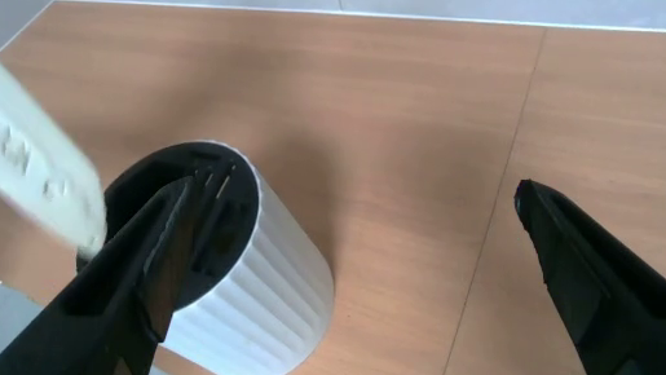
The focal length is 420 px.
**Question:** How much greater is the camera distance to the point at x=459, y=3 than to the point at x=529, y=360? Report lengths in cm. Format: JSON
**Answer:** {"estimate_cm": 22.2}

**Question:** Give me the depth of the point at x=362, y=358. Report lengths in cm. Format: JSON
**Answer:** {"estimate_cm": 39.2}

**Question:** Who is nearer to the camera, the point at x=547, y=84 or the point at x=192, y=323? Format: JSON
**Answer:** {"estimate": "point at x=192, y=323"}

